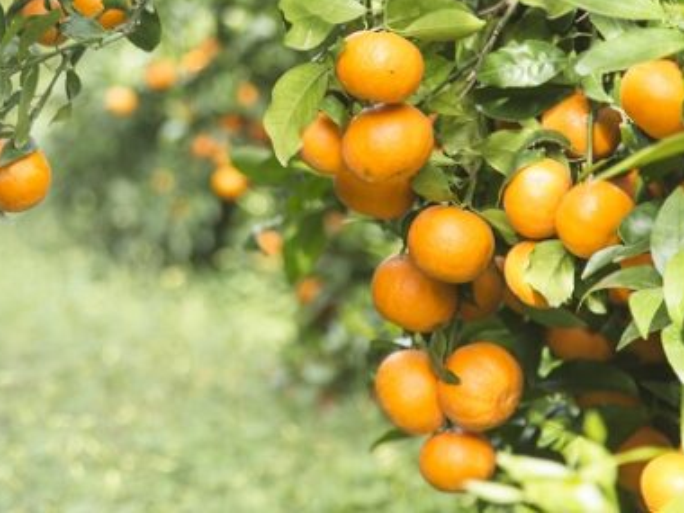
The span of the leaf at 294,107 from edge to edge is 0.04 m.
